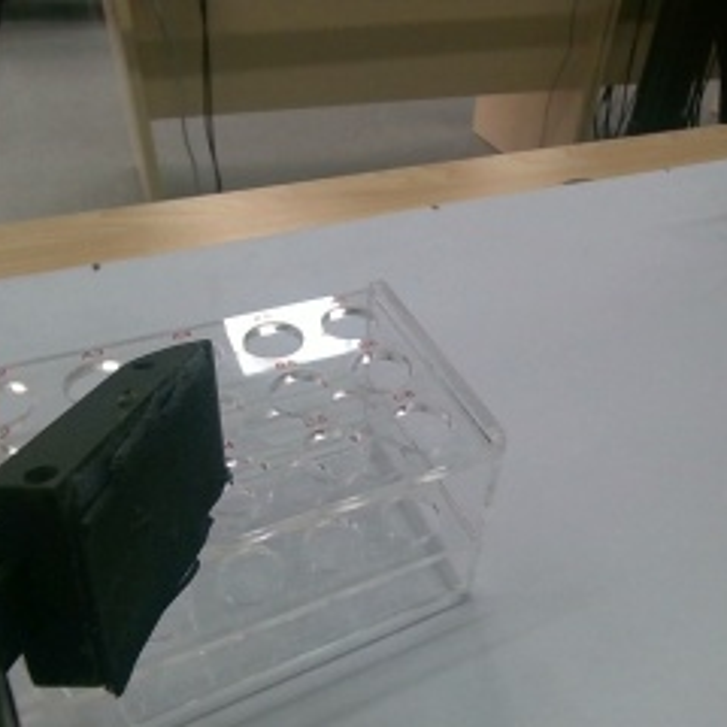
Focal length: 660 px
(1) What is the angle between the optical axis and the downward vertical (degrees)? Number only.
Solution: 50
